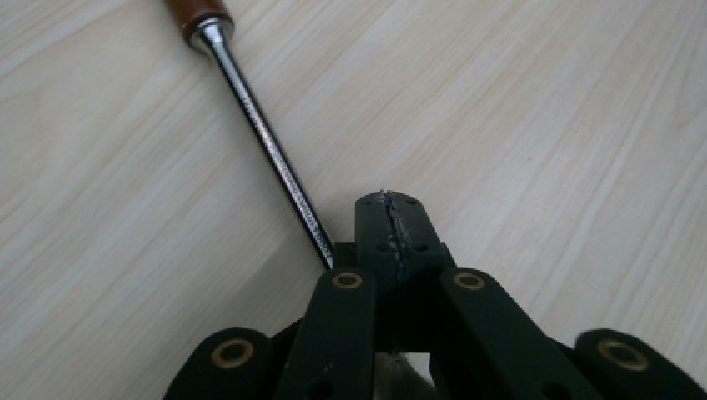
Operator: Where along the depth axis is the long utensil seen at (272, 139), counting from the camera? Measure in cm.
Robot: 12 cm
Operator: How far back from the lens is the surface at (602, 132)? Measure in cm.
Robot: 14 cm
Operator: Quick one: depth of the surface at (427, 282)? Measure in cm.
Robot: 8 cm
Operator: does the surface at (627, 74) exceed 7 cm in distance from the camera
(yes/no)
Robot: yes
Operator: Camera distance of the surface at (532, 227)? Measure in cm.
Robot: 13 cm
